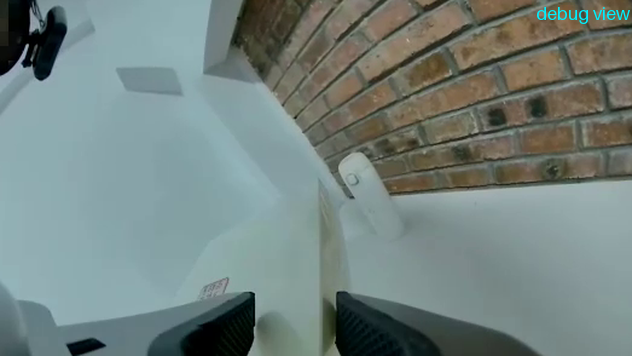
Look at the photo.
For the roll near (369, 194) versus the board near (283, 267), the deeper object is the roll.
